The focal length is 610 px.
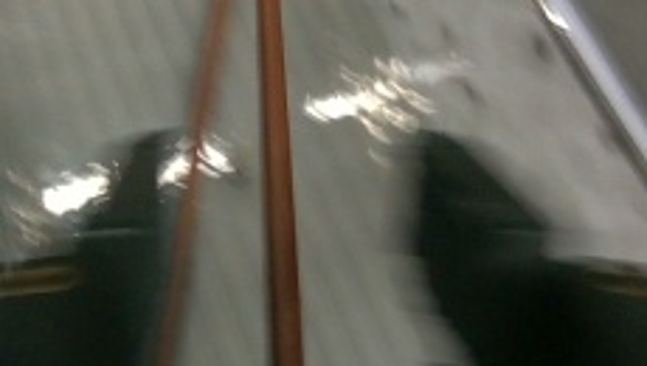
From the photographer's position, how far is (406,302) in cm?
20.4

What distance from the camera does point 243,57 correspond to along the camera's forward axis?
220mm

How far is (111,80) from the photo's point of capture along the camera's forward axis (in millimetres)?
209

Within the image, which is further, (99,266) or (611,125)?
(611,125)

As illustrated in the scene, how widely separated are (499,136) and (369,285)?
0.06 metres

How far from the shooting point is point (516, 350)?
0.250ft

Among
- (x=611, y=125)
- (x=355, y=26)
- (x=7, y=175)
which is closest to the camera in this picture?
(x=611, y=125)

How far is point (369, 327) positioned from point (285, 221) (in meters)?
0.04

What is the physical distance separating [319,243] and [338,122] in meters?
0.04

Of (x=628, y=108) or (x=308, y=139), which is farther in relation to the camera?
(x=628, y=108)

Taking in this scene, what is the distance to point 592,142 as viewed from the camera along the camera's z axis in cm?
15.8

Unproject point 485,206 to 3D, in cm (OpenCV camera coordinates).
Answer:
(2.0, 0.3, 8.0)

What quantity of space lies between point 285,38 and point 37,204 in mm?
106

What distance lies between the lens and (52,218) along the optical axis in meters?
0.19

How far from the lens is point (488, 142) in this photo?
199 millimetres

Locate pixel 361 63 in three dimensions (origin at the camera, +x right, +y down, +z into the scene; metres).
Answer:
(0.013, -0.044, 0.226)

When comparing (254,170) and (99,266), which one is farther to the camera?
(254,170)

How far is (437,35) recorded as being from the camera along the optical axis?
0.20 metres

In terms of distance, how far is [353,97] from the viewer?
0.22m

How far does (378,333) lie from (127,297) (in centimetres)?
13.7

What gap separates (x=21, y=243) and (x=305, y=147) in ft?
0.33

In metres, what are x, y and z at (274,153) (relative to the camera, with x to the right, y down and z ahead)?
(-0.018, -0.010, 0.211)

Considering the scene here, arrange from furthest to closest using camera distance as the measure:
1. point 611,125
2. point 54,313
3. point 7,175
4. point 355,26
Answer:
1. point 355,26
2. point 7,175
3. point 611,125
4. point 54,313
